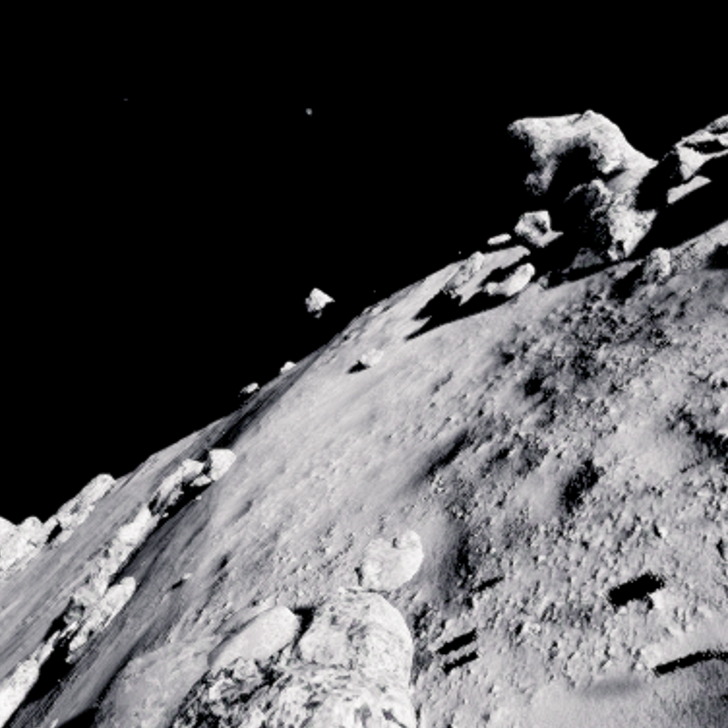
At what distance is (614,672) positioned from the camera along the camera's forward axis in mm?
3234

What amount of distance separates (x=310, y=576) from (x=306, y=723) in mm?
2868

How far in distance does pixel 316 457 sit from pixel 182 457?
45.0 ft

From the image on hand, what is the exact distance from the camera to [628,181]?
10441mm

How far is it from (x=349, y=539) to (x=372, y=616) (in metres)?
2.40

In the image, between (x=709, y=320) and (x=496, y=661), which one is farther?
(x=709, y=320)

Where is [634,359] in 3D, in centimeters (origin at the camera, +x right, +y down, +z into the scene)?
(286, -3, 643)

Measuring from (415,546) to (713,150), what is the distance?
597 inches

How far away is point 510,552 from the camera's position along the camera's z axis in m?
4.72

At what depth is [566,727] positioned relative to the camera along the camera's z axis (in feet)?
10.3

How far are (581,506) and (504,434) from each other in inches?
73.2

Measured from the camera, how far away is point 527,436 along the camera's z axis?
6.23 m

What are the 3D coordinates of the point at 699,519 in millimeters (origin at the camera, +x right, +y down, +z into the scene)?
(2158, 1008, 3834)

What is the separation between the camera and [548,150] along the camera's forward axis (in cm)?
1462

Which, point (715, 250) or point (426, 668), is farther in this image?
point (715, 250)

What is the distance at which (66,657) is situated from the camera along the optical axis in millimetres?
6958

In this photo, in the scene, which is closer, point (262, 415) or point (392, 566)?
point (392, 566)

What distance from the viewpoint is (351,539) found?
6090mm

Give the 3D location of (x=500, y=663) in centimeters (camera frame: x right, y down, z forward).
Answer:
(87, 190, 379)

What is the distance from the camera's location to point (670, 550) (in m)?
3.75

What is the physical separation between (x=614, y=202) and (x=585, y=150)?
438 cm

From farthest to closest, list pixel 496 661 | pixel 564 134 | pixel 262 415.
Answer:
pixel 564 134
pixel 262 415
pixel 496 661

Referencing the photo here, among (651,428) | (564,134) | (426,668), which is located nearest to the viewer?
(426,668)
